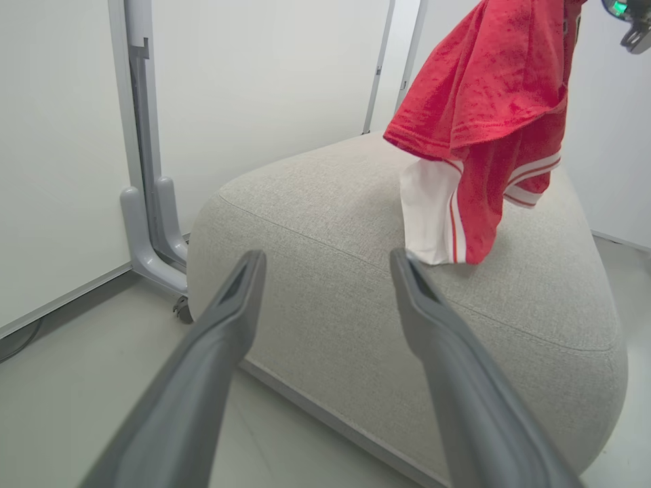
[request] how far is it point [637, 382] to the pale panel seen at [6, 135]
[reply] ~52 in
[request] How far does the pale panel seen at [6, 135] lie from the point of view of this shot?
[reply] ~18 in
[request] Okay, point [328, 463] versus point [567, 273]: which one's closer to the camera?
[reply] point [567, 273]
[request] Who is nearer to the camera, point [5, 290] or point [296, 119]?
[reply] point [5, 290]
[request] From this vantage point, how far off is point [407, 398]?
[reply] ~14 in
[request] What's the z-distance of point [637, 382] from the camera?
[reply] ~29 in
